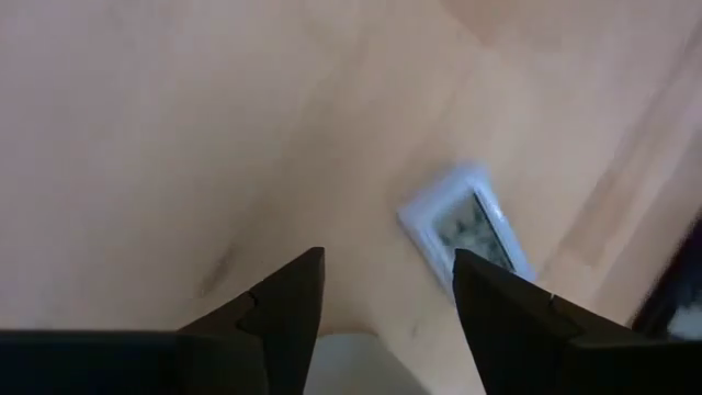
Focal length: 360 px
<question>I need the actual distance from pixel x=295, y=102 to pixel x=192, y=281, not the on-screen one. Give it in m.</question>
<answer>0.071 metres</answer>
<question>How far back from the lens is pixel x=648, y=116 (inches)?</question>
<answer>7.2 inches</answer>
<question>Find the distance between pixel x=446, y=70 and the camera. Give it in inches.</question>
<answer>5.4 inches</answer>
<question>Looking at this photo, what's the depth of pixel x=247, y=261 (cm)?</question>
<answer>12.7 centimetres</answer>
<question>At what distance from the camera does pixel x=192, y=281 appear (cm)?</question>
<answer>12.2 centimetres</answer>
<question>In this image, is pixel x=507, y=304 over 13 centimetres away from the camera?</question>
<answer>no</answer>
